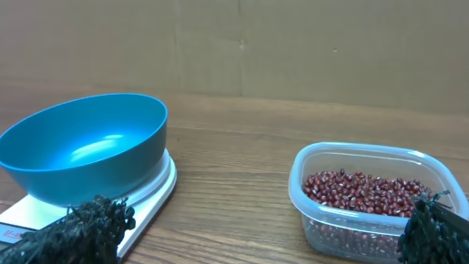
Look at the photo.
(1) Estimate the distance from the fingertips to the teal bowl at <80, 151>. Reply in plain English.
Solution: Distance from the claw tips to the teal bowl at <80, 151> is estimated at 37.5 cm.
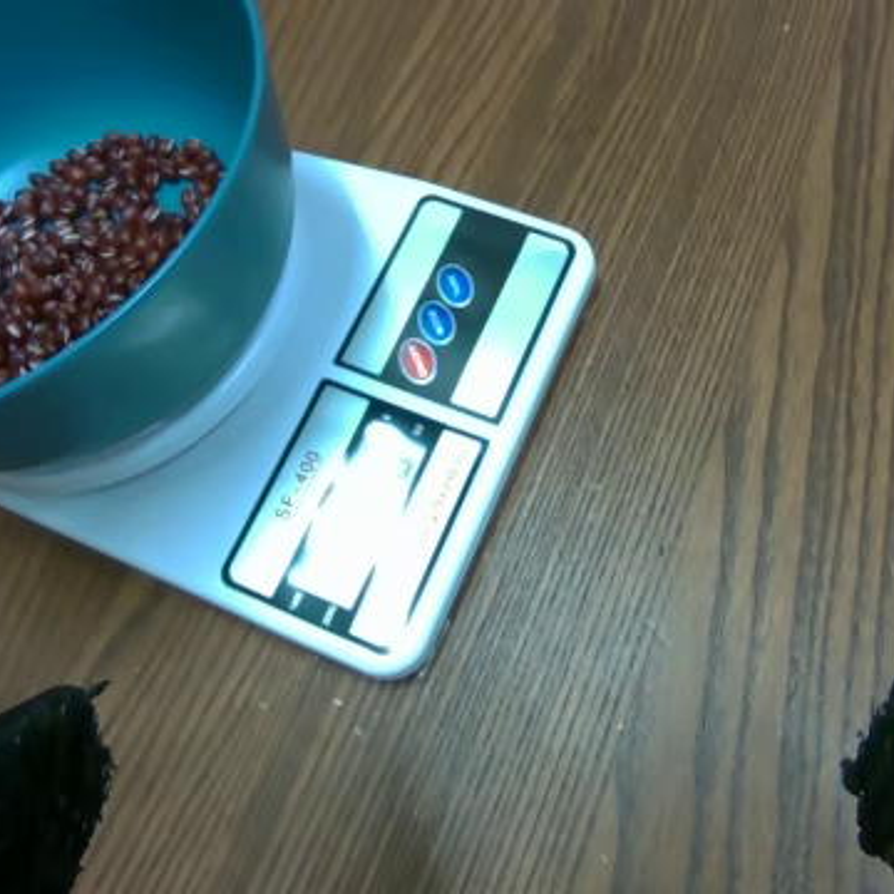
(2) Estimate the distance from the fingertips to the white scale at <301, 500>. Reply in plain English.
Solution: Distance from the claw tips to the white scale at <301, 500> is estimated at 15.3 cm.
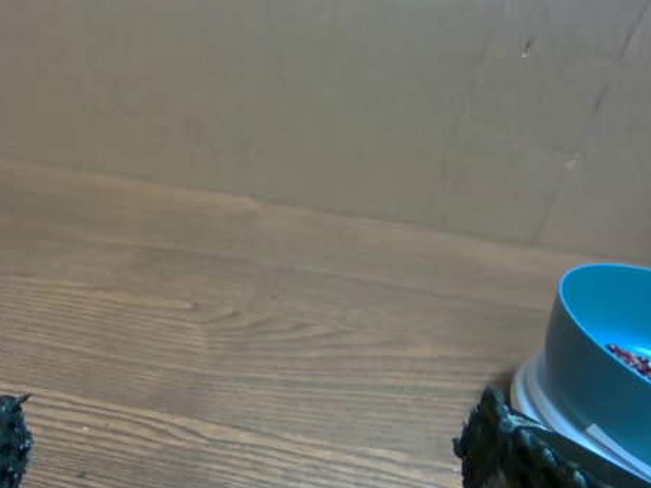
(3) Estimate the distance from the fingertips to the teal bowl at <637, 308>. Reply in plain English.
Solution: Distance from the claw tips to the teal bowl at <637, 308> is estimated at 37.4 cm.
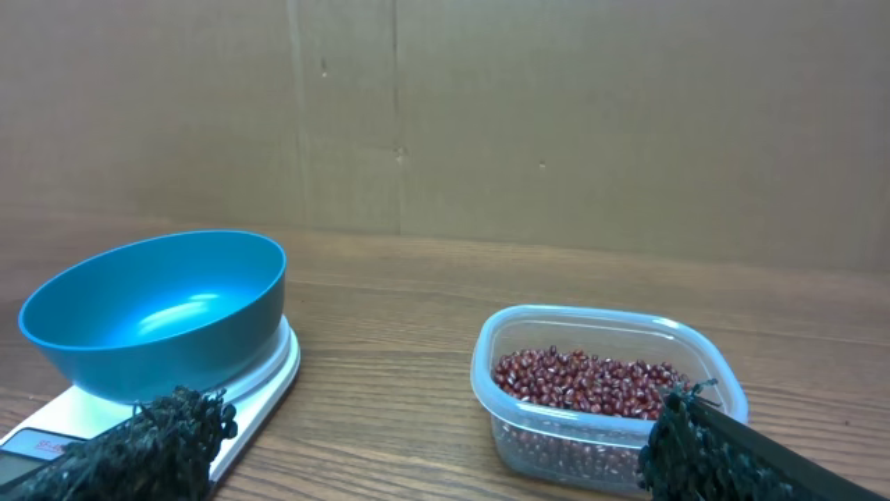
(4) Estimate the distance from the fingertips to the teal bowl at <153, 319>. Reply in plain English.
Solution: Distance from the claw tips to the teal bowl at <153, 319> is estimated at 37.5 cm.
